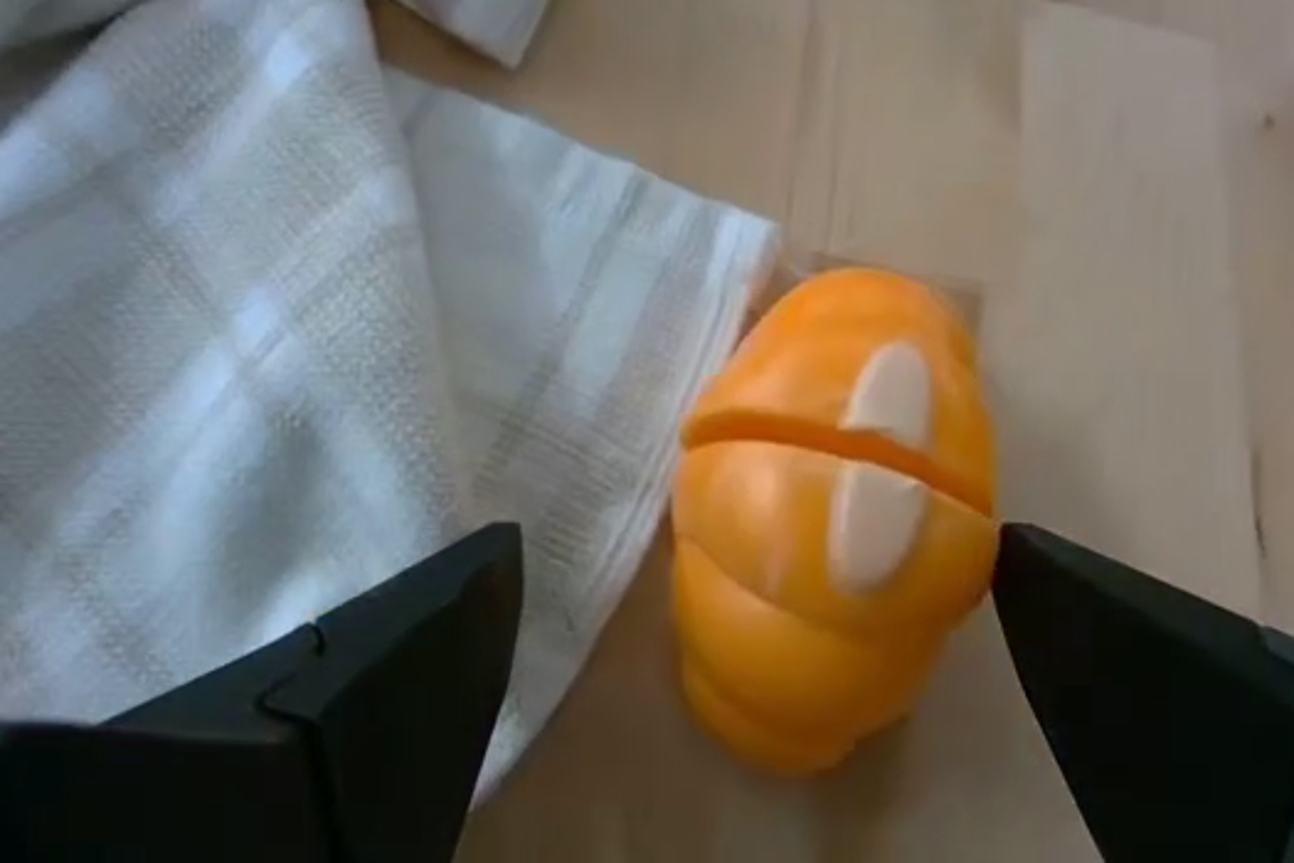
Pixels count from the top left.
### The small orange plastic toy fruit at pixel column 836, row 531 width? Round it.
Close to 4 cm.

